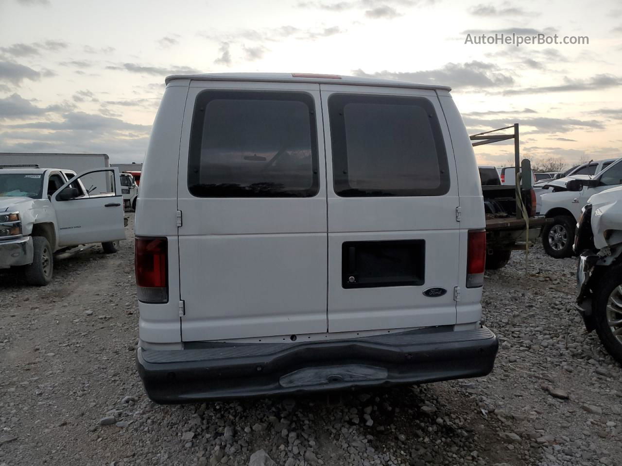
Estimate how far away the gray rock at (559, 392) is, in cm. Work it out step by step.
Opposite edges: (548, 389), (569, 397)
Actual size ≈ 17.6 cm
Size in the image = √((569 - 548)² + (397 - 389)²) = 22 px
Focal length ≈ 460 px
Depth = focal length · actual size / size in the image = 460 · 17.6 / 22 = 368.0 cm
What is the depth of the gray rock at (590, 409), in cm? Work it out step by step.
Opposite edges: (581, 407), (601, 411)
Actual size ≈ 15.3 cm
Size in the image = √((601 - 581)² + (411 - 407)²) = 20 px
Depth = focal length · actual size / size in the image = 460 · 15.3 / 20 = 351.9 cm
